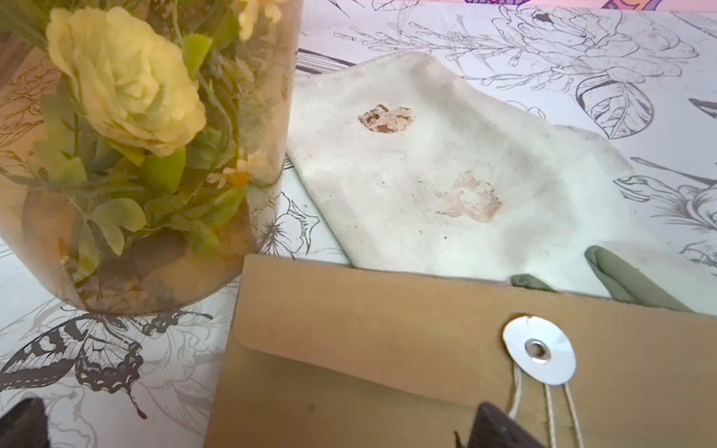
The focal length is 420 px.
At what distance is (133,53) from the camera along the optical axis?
0.304 ft

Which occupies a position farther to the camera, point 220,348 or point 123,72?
point 220,348

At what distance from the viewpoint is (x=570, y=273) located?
22.1cm

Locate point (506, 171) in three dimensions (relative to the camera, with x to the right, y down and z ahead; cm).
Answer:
(7.5, -2.8, 25.1)

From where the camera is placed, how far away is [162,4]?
0.296 ft

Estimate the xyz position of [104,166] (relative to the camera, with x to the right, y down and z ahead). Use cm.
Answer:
(-7.5, -1.6, 11.1)

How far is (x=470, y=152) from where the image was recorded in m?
0.26

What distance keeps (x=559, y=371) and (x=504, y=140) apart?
0.12 metres

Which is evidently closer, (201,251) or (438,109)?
(201,251)

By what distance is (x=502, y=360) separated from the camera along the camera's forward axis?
7.11 inches

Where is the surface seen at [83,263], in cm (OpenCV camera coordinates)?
(-10.2, 1.4, 14.1)

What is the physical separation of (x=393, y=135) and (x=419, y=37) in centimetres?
12.4

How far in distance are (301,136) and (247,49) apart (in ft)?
0.45

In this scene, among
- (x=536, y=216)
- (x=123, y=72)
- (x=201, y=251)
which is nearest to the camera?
(x=123, y=72)

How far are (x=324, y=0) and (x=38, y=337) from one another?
1.075 ft

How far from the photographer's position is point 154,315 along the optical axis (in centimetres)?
17.7

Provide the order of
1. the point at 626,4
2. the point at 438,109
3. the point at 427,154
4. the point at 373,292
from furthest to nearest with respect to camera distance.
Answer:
the point at 626,4 > the point at 438,109 > the point at 427,154 > the point at 373,292

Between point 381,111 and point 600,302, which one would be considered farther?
point 381,111

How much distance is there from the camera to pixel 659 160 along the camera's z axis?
0.981ft

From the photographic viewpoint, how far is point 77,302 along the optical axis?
0.541 feet

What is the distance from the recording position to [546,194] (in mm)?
242

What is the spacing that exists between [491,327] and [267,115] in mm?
117

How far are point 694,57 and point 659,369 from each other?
288 millimetres
